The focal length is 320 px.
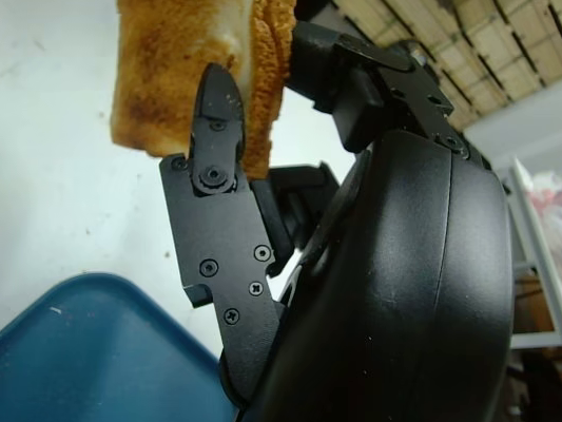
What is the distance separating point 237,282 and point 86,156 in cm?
22.3

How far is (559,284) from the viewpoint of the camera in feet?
3.88

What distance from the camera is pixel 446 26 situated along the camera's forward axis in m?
2.19

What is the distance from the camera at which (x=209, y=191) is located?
7.8 cm

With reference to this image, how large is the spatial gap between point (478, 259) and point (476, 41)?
9.382ft

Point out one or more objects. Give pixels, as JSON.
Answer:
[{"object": "toast", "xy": [197, 41]}]

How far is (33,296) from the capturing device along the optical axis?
7.68 inches

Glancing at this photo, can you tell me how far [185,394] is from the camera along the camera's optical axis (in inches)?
8.87

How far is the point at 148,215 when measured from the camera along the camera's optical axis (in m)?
0.26

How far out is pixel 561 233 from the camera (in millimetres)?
1217

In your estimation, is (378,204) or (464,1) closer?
(378,204)

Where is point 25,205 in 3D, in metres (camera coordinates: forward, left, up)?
(0.207, 0.164, 0.004)

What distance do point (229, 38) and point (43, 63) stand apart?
0.730 ft

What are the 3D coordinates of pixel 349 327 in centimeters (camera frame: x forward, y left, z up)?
(5.4, -1.2, -2.0)

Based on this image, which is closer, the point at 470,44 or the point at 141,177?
the point at 141,177

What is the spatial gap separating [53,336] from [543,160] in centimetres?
360.2

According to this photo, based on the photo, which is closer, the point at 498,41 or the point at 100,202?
the point at 100,202

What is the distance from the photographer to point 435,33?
2237mm
